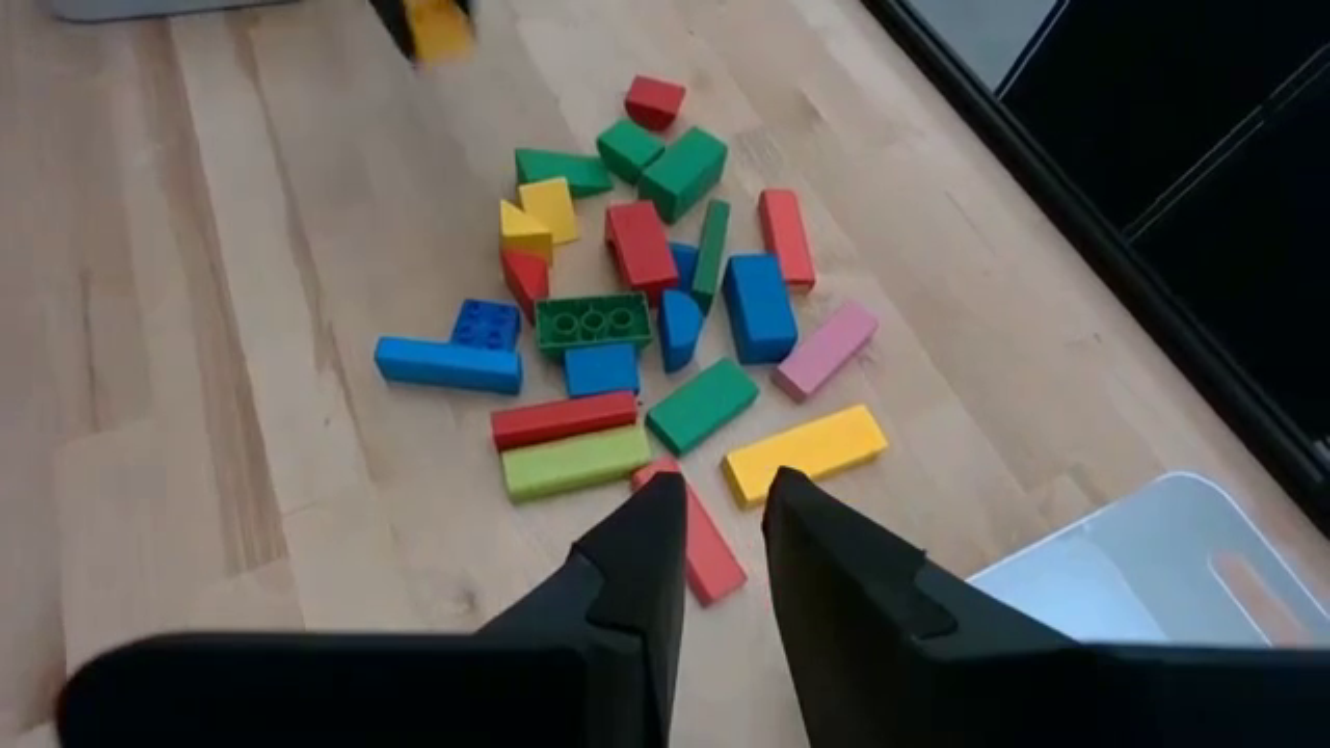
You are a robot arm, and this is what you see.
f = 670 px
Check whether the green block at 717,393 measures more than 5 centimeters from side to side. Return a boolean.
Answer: False
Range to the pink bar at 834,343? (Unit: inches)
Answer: Approximately 15.9 inches.
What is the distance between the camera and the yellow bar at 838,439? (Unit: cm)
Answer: I'd say 37.2 centimeters.
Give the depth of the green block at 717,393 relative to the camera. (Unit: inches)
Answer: Its depth is about 14.9 inches.
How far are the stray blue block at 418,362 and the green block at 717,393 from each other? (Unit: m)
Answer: approx 0.163 meters
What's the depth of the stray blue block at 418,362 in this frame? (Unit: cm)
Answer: It's about 35.5 centimeters away.
